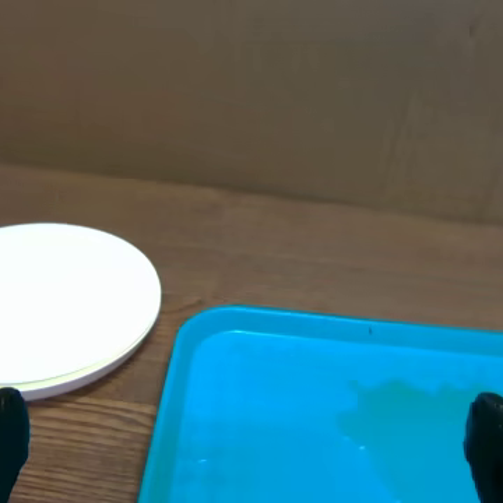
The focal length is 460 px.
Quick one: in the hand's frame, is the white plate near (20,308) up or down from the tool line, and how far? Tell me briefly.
It's 4.9 inches down in the gripper's frame.

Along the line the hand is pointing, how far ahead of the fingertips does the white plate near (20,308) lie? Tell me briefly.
It's 9.1 inches.

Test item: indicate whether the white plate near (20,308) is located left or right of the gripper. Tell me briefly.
It's left for the white plate near (20,308).

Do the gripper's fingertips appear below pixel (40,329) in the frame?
Yes.

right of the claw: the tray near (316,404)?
Yes.

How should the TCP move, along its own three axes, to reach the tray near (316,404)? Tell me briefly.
Move 1.9 inches right, 6.2 inches down and 6.4 inches forward.

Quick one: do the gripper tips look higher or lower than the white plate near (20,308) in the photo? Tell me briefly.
The gripper tips are lower in the photo.

